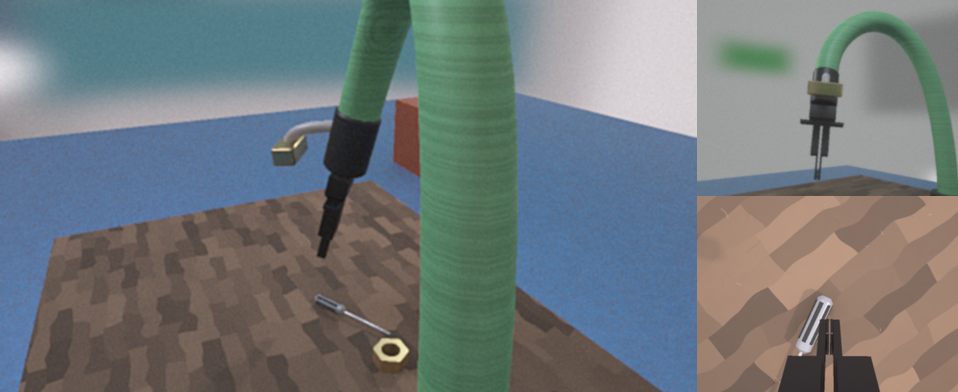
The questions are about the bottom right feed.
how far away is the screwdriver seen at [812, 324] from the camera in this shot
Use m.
0.218
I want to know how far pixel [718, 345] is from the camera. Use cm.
23.1
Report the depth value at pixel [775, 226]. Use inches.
8.8
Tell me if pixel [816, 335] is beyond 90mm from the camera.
Yes
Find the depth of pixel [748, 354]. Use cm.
23.4
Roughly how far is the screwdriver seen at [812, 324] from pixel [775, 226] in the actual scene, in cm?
9.1
